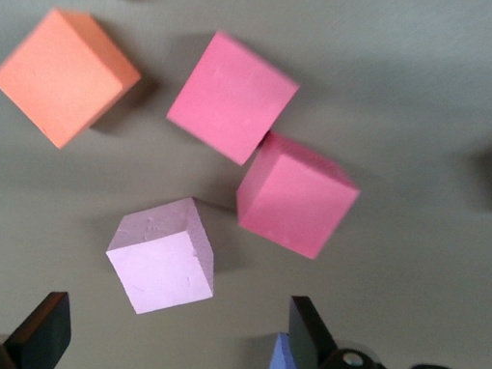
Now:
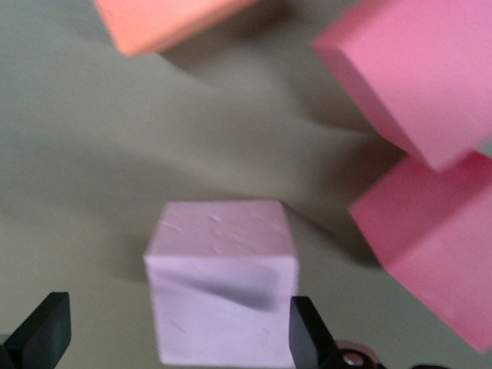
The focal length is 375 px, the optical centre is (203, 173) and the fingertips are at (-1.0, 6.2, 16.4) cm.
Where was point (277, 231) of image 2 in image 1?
[182, 217]
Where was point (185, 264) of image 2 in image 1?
[128, 250]
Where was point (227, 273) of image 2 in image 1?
[153, 250]
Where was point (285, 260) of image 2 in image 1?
[181, 234]
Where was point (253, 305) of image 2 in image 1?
[175, 265]
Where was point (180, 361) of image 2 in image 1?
[147, 310]
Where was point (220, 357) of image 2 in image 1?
[168, 302]
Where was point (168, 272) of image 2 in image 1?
[120, 258]
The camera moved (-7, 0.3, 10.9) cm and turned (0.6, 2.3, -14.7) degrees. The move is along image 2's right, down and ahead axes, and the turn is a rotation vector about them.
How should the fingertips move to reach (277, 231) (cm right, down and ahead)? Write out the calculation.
In image 1: (182, 217)
Lens distortion: small
Without the rotation = (182, 217) rotated by (-0.6, -2.3, 14.7) degrees = (156, 212)
Parallax in x = 156 − 277 = -121 px
Pixels from centre = 156 − 203 = -47 px
Depth = (focal length × move right − pixels from centre × move ahead) / parallax = (375 × (-7) − (-47) × 10.9) / (-121) = (-2625 − (-512.3)) / (-121) = -2112.7 / (-121) = 17.5 cm
Right of the camera = (x − centre x) × depth / focal length = (277 − 203) × 17.5 / 375 = 3.5 cm
Down from the camera = (y − centre y) × depth / focal length = (231 − 173) × 17.5 / 375 = 2.7 cm
Offset = (right, down, depth) − fingertips = (3.5, 2.7, 17.5) − (-1.0, 6.2, 16.4) = (4.5, -3.5, 1.1) cm
Between the fingers? no
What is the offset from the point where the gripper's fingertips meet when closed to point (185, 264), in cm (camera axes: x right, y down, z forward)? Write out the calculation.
In image 1: (128, 250)
Lens distortion: small
Without the rotation = (128, 250) rotated by (-0.6, -2.3, 14.7) degrees = (94, 231)
Parallax in x = 94 − 185 = -91 px
Pixels from centre = 94 − 203 = -109 px
Depth = (focal length × move right − pixels from centre × move ahead) / parallax = (375 × (-7) − (-109) × 10.9) / (-91) = (-2625 − (-1188.1)) / (-91) = -1436.9 / (-91) = 15.8 cm
Right of the camera = (x − centre x) × depth / focal length = (185 − 203) × 15.8 / 375 = -0.8 cm
Down from the camera = (y − centre y) × depth / focal length = (264 − 173) × 15.8 / 375 = 3.8 cm
Offset = (right, down, depth) − fingertips = (-0.8, 3.8, 15.8) − (-1.0, 6.2, 16.4) = (0.2, -2.4, -0.6) cm
Between the fingers? no
